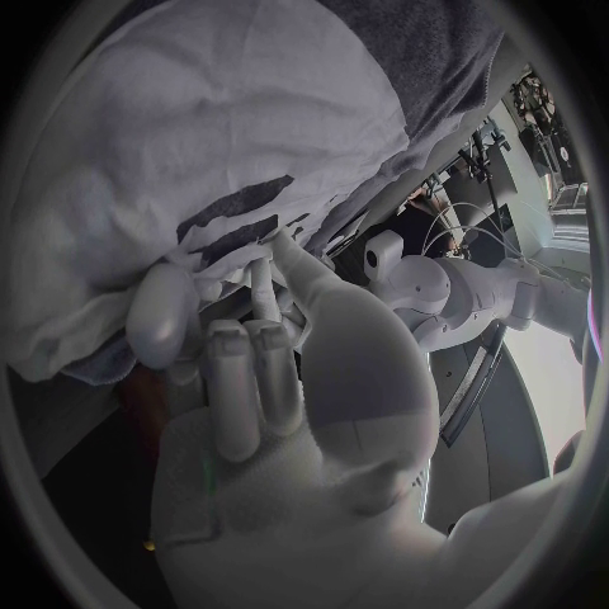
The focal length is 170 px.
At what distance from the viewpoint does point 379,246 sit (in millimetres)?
185

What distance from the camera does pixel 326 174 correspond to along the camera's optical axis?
8.9 cm

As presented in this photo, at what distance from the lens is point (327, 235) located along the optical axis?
250 mm

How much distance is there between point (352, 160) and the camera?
0.088 m

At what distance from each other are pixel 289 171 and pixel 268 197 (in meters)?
0.016

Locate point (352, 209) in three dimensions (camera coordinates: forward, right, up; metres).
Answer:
(0.211, 0.071, 0.101)

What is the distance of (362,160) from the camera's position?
3.74 inches

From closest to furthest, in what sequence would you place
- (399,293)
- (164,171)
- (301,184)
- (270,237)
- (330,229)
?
(164,171) → (301,184) → (270,237) → (399,293) → (330,229)

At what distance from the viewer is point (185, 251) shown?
0.065 meters

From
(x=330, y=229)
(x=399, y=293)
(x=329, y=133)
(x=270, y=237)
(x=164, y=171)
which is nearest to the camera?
(x=164, y=171)

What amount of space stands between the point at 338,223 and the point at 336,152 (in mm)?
166

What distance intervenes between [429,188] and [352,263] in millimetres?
895

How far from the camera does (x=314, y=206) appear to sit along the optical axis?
12.2cm

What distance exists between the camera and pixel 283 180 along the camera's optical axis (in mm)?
74

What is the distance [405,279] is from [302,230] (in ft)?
0.439

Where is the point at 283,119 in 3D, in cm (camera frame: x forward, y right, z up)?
(4.3, -0.5, 4.7)

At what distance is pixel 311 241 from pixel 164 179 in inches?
7.84

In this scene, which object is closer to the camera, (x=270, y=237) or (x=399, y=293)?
(x=270, y=237)

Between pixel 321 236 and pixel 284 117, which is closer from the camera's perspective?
pixel 284 117

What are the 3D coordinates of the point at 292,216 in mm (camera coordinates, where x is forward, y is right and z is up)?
(114, -5, 49)

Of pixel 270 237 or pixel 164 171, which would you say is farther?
pixel 270 237

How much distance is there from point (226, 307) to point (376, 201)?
0.966 ft

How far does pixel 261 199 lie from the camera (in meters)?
0.077
